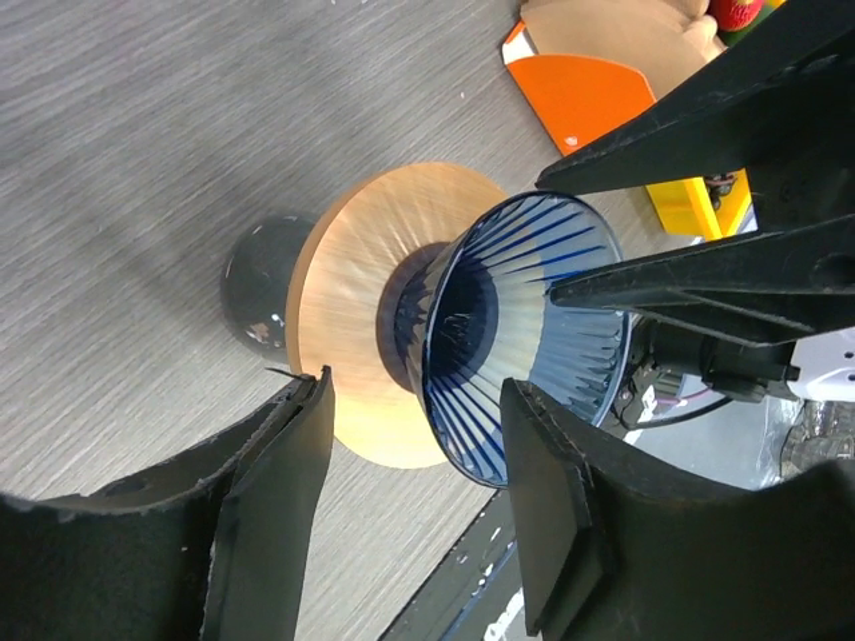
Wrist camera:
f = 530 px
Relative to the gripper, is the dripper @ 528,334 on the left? no
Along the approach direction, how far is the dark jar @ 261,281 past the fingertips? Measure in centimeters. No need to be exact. approximately 13 cm
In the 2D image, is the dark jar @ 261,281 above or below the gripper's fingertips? above
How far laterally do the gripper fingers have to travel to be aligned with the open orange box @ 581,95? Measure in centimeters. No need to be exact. right: 12 cm
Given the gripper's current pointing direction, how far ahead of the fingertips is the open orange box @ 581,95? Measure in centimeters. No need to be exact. approximately 29 cm
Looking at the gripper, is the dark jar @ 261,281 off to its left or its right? left
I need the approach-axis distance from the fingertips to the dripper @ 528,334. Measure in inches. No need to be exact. approximately 2 in
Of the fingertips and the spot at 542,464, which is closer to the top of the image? the fingertips
